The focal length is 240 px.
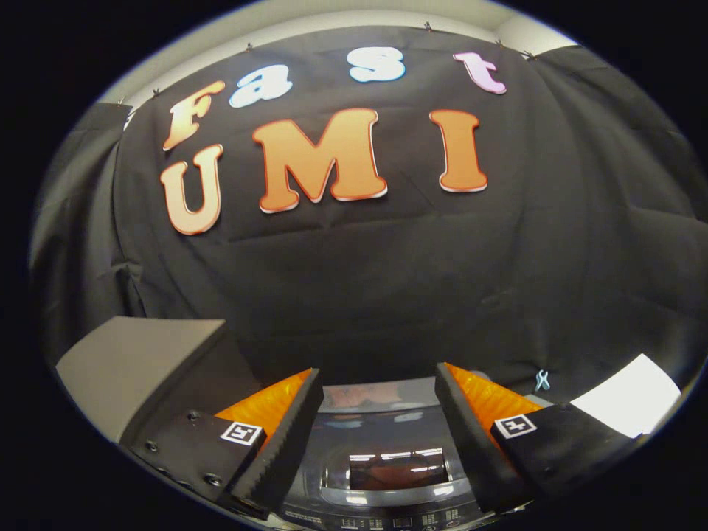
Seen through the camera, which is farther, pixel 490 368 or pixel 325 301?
pixel 490 368

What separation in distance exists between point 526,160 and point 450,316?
26.70 inches

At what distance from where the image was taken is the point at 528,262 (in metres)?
0.680

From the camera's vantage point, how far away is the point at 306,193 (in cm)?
62.4

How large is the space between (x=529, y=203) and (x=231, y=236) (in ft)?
3.159

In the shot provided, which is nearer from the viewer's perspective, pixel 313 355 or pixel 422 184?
pixel 422 184

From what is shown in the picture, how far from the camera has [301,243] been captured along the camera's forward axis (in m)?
0.667

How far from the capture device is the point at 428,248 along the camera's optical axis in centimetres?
66.4

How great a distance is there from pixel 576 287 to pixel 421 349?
0.719 metres

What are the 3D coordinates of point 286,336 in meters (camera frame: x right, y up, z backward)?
(-0.234, -0.274, -0.769)

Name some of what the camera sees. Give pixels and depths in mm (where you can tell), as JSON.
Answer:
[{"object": "small pale clip", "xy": [543, 380], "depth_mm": 790}, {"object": "grey washing machine", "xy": [378, 416]}, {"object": "grey box-shaped block", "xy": [134, 361]}]

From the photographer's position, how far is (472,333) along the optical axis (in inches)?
29.90

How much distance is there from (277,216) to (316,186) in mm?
145

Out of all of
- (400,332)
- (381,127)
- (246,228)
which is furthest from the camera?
(400,332)

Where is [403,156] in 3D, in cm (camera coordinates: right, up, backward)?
(13.0, 34.7, -59.6)

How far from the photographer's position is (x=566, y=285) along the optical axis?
67.6cm

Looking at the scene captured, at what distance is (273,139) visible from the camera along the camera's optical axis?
587 millimetres

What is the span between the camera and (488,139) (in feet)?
1.891
